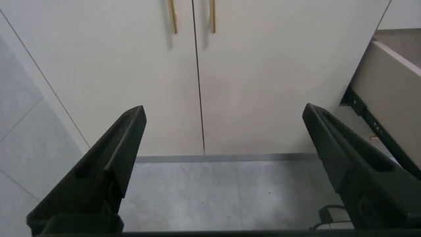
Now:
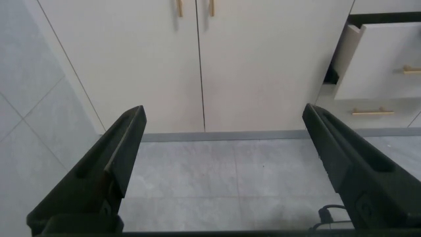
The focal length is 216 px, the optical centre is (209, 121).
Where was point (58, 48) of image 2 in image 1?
[32, 67]
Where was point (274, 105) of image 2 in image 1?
[283, 128]
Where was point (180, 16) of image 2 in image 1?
[175, 32]
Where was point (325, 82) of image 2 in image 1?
[342, 102]
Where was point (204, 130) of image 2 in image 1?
[203, 153]
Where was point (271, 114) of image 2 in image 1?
[279, 137]
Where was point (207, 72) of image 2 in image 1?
[207, 93]
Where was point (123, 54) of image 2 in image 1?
[109, 75]
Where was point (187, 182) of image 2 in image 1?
[184, 212]
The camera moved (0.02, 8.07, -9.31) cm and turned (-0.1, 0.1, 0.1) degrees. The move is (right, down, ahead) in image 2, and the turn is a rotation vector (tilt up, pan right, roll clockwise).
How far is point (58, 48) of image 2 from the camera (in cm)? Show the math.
Match in image 1: (32, 67)
Lens distortion: small
Corrected for the turn = (32, 67) rotated by (0.1, -0.1, -0.1) degrees = (31, 67)
Parallax in x = 31 - 58 = -27 px
Pixels from centre = 31 - 209 = -178 px
Depth = (focal length * move right - pixels from centre * move ahead) / parallax = (216 * 0.02 - (-178) * (-9.31)) / (-27) = (4.32 - 1657.18) / (-27) = -1652.86 / (-27) = 61.2 cm
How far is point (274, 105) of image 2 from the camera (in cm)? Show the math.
Match in image 1: (283, 128)
Lens distortion: small
Corrected for the turn = (283, 128) rotated by (0.1, -0.1, -0.1) degrees = (283, 127)
Parallax in y = 127 - 105 = 22 px
Pixels from centre = 127 - 121 = 6 px
Depth = (focal length * move down - pixels from centre * move ahead) / parallax = (216 * 8.07 - 6 * (-9.31)) / 22 = (1743.12 - (-55.86)) / 22 = 1798.98 / 22 = 81.8 cm
